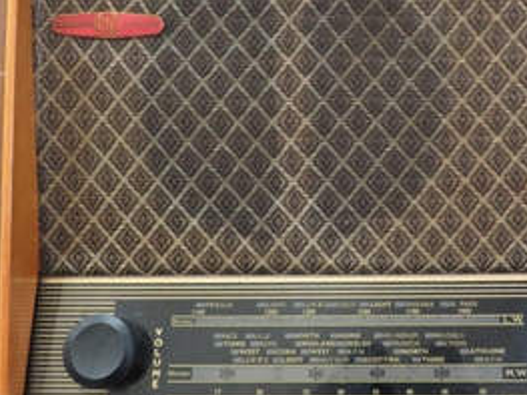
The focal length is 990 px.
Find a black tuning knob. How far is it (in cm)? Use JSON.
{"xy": [105, 351], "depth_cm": 51.2}
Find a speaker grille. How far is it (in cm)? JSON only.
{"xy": [351, 117], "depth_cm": 54.3}
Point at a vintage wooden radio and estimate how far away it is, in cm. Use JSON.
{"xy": [353, 199], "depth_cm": 54.0}
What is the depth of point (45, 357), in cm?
53.7
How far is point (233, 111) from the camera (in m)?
0.544
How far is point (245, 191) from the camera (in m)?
0.542
